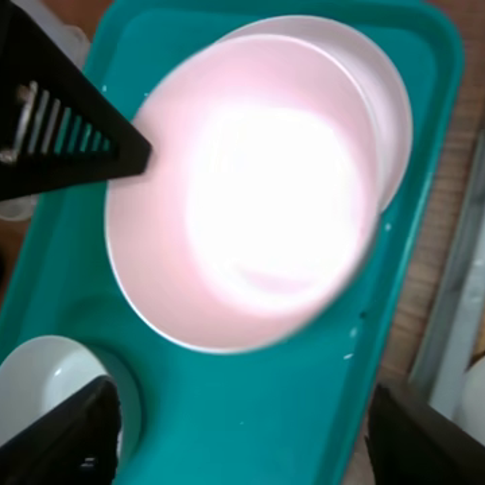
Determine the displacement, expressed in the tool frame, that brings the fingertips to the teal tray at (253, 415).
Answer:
7 mm to the right; 165 mm down; 154 mm forward
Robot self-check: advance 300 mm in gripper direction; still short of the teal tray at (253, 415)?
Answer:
no
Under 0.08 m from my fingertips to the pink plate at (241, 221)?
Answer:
no
